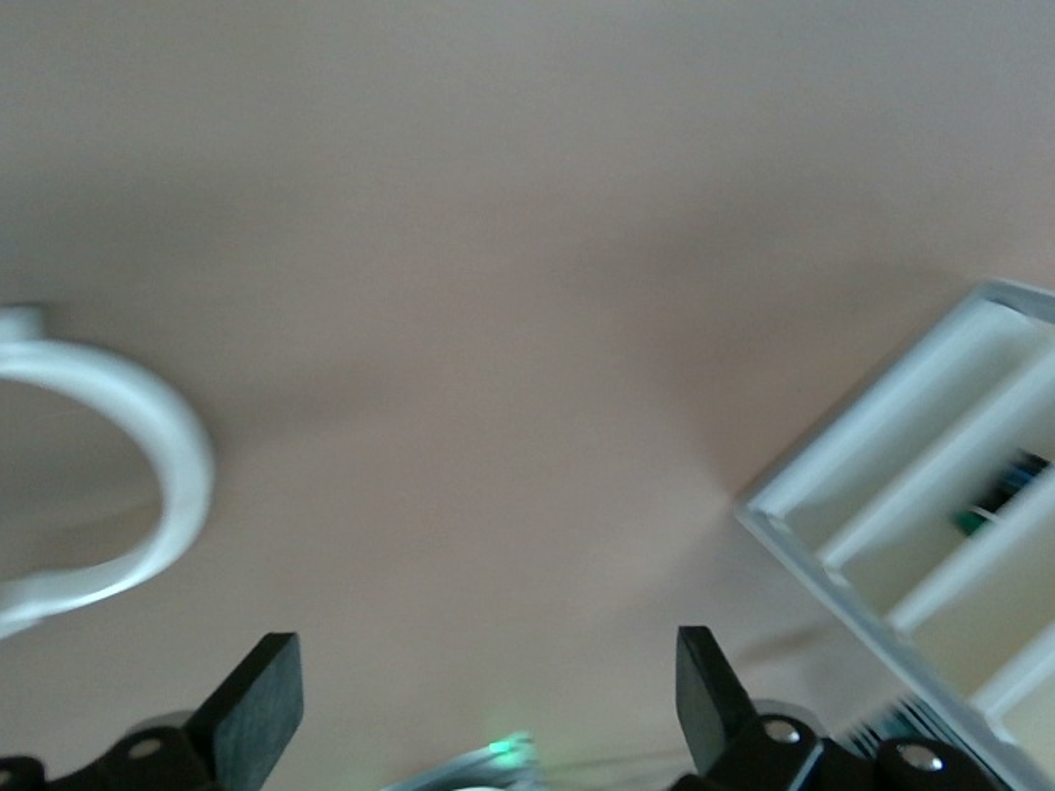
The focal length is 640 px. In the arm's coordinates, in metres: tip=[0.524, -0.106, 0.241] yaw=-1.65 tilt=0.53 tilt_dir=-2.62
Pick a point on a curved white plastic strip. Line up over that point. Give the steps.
Curved white plastic strip: pixel (93, 378)
Where the gripper would land: (377, 308)
Error right in the image ≈ -0.153 m
Error up in the image ≈ -0.015 m
Image right, in the arm's axes = (cos(yaw), sin(yaw)) = (cos(-1.65), sin(-1.65)) = (-0.079, -0.997)
Image up, in the arm's axes = (-sin(yaw), cos(yaw)) = (0.997, -0.079)
Move = error right · image right + error up · image up = -0.153 · (-0.079, -0.997) + (-0.015) · (0.997, -0.079) = (-0.003, 0.154) m
New position = tip + move = (0.524, -0.106) + (-0.003, 0.154) = (0.521, 0.048) m
Distance to move = √((-0.003)² + 0.154²) = 0.154 m
Lined up already (within 0.02 m)? 0.154 ≥ 0.02, so no
